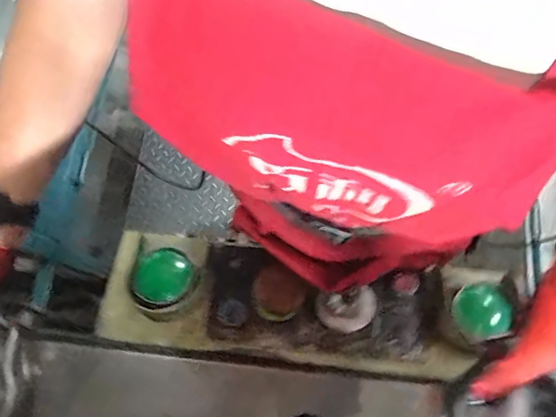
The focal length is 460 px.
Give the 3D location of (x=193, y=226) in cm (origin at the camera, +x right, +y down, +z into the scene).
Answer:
(-24.5, 5.4, 133.6)

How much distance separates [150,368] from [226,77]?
390mm

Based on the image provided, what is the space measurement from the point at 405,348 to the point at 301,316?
4.96 inches

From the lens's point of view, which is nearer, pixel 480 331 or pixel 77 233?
pixel 480 331

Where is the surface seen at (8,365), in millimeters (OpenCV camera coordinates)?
(-264, 154, 450)

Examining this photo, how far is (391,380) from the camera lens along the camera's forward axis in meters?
0.513

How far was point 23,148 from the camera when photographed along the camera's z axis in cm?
39.9

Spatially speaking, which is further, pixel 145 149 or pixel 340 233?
pixel 145 149

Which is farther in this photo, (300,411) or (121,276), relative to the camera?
(121,276)

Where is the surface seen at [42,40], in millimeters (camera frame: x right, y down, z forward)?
(-189, -135, 370)

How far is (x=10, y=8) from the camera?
3.677 ft

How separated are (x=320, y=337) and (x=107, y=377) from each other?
0.799ft

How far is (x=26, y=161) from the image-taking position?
40.3 cm

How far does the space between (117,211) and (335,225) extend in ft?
4.542

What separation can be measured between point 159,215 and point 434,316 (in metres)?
0.960

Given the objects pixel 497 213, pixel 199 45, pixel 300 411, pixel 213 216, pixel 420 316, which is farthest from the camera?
pixel 213 216

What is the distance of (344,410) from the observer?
50.2 centimetres

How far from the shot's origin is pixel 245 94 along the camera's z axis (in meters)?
0.247

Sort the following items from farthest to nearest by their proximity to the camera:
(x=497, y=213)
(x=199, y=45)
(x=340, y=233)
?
(x=340, y=233)
(x=497, y=213)
(x=199, y=45)

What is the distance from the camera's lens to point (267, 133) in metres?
0.261

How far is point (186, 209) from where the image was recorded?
1.342 meters

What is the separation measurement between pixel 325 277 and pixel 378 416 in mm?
173

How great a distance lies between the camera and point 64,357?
1.694 ft
